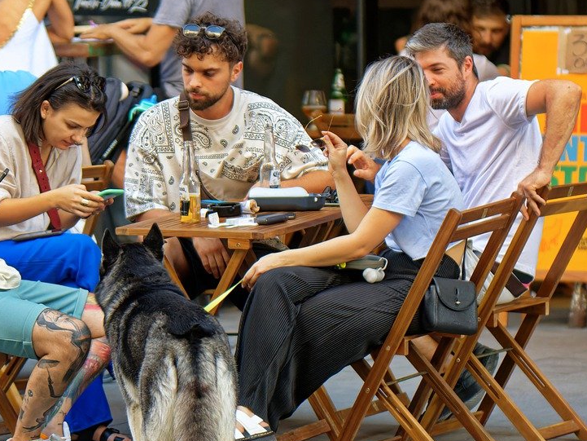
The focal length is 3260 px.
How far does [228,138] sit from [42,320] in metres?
2.08

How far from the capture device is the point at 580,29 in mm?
16614

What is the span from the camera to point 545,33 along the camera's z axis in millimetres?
16703

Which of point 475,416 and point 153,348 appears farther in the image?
point 475,416

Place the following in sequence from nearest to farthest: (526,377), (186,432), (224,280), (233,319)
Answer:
(186,432) → (224,280) → (526,377) → (233,319)

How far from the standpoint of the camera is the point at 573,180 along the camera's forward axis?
1662 cm

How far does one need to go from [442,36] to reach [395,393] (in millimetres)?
1731

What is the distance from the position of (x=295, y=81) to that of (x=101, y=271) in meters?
10.1

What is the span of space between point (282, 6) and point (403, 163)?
391 inches

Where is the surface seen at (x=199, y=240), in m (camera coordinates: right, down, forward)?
(-0.36, 0.08, 12.44)

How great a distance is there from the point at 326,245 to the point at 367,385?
0.49 m

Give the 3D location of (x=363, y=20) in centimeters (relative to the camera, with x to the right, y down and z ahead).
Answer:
(44, -126, 2057)

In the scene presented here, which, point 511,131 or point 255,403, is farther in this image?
point 511,131

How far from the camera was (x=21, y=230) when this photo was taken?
12164 mm

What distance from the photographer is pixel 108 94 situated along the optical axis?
1558cm

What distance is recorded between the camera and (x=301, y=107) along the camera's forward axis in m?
20.2

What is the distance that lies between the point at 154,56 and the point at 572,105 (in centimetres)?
501

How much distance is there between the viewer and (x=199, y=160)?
496 inches

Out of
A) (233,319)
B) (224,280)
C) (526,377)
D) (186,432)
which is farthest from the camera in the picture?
(233,319)

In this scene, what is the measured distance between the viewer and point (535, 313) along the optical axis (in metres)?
12.3

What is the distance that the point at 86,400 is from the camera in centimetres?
1218

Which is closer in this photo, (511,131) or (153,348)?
(153,348)

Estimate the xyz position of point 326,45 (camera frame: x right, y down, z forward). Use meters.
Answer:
(0.21, -1.11, 20.68)
